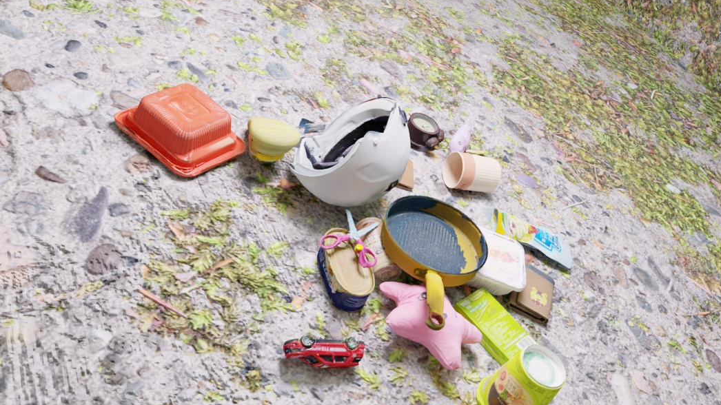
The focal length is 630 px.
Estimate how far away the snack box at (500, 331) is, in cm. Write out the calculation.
Edge pixels: (471, 293), (515, 354)
True size across the view ≈ 13.4 cm
Size in pixels = sqrt((515 - 471)^2 + (354 - 293)^2) = 75 px
Distance from the camera = focal length * true size / size in pixels = 630 * 13.4 / 75 = 112.6 cm
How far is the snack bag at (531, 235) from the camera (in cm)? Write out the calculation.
Edge pixels: (492, 215), (571, 256)
True size across the view ≈ 19.5 cm
Size in pixels = sqrt((571 - 492)^2 + (256 - 215)^2) = 89 px
Distance from the camera = focal length * true size / size in pixels = 630 * 19.5 / 89 = 138.0 cm
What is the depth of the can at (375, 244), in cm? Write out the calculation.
Edge pixels: (368, 217), (391, 281)
True size across the view ≈ 12.0 cm
Size in pixels = sqrt((391 - 368)^2 + (281 - 217)^2) = 68 px
Distance from the camera = focal length * true size / size in pixels = 630 * 12.0 / 68 = 111.2 cm
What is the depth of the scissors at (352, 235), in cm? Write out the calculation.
Edge pixels: (320, 239), (376, 263)
True size across the view ≈ 10.4 cm
Size in pixels = sqrt((376 - 320)^2 + (263 - 239)^2) = 61 px
Distance from the camera = focal length * true size / size in pixels = 630 * 10.4 / 61 = 107.4 cm
